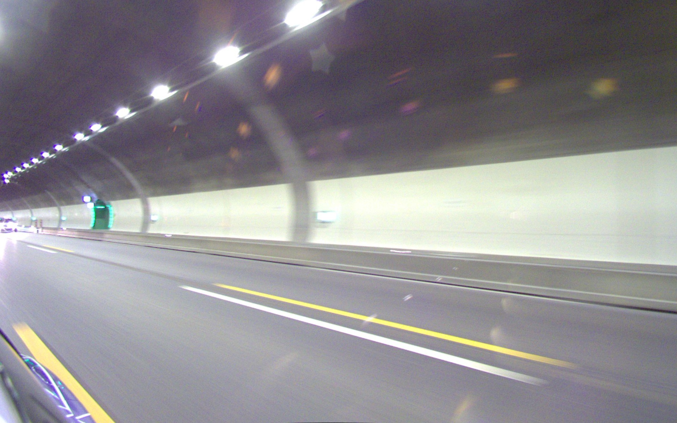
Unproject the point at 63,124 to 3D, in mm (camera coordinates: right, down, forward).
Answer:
(-19537, -6009, 25456)

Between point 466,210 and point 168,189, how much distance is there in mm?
23076

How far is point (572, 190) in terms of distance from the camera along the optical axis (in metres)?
10.4

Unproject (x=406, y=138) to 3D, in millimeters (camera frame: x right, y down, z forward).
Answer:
(2750, -2628, 13186)

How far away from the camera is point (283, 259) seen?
10646 millimetres

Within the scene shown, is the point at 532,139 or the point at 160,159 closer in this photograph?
the point at 532,139

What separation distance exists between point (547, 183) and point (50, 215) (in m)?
66.6

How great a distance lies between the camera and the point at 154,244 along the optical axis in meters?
16.9

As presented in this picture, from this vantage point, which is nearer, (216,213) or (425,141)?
(425,141)

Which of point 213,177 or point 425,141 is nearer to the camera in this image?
point 425,141

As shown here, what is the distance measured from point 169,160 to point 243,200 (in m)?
7.41

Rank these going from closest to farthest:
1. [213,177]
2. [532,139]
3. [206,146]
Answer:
[532,139] < [206,146] < [213,177]

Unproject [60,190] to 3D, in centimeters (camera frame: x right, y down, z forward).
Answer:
(-3542, -252, 4562)

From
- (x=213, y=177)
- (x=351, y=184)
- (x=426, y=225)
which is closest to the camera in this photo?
(x=426, y=225)

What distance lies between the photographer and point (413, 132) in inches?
506

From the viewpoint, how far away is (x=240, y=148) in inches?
759

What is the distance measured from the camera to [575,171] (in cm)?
1031

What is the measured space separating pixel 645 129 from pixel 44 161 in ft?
155

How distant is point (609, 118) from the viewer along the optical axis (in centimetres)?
937

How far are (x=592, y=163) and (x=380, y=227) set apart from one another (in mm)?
7472

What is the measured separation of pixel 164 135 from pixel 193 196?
15.7ft

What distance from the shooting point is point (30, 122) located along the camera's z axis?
84.7ft

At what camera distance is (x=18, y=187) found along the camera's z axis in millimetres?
56692
